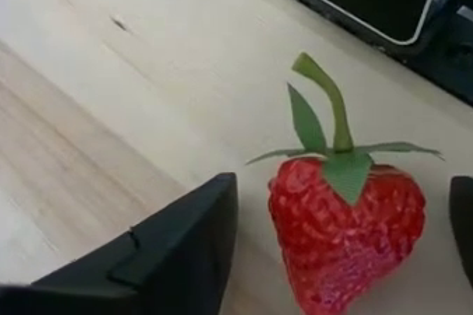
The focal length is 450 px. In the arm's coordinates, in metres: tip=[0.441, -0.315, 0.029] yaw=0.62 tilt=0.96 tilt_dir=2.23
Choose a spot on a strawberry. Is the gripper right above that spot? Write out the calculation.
Strawberry: pixel (344, 228)
Going straight down, the gripper lands at: (345, 193)
Error right in the picture ≈ -0.001 m
Error up in the picture ≈ -0.017 m
Picture right, in the arm's axes = (cos(yaw), sin(yaw)) = (cos(0.62), sin(0.62)) = (0.814, 0.581)
Picture up, in the arm's axes = (-sin(yaw), cos(yaw)) = (-0.581, 0.814)
Move = error right × picture right + error up × picture up = -0.001 × (0.814, 0.581) + (-0.017) × (-0.581, 0.814) = (0.009, -0.014) m
Goal = tip + move = (0.441, -0.315) + (0.009, -0.014) = (0.450, -0.329) m
Length of the move = √(0.009² + (-0.014)²) = 0.017 m
Lined up (within 0.02 m)? 0.017 < 0.02, so yes
